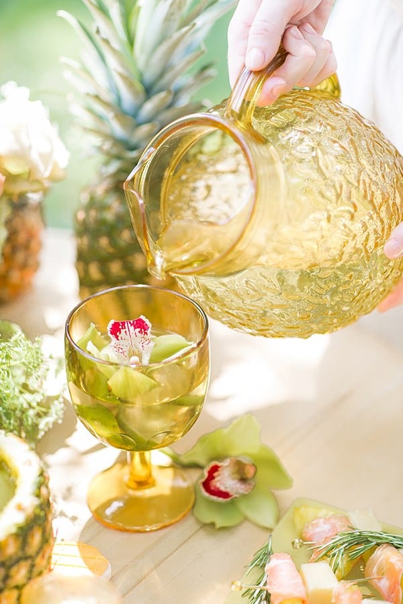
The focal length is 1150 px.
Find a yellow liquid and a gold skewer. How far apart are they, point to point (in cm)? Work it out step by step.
Yellow liquid: at (142, 407), depth ≈ 64.9 cm
Gold skewer: at (264, 588), depth ≈ 63.1 cm
Difference in the image plane ≈ 11.9 cm
Depth difference = 64.9 − 63.1 = 1.8 cm
Distance = √(difference in the image plane² + depth difference²) = √(11.9² + 1.8²) = 12.0 cm
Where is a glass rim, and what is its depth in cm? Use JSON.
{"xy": [217, 126], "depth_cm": 60.3}
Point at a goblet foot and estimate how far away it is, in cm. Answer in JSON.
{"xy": [141, 498], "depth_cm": 73.0}
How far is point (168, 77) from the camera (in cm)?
87.8
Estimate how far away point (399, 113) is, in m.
0.936
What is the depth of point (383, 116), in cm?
95.5
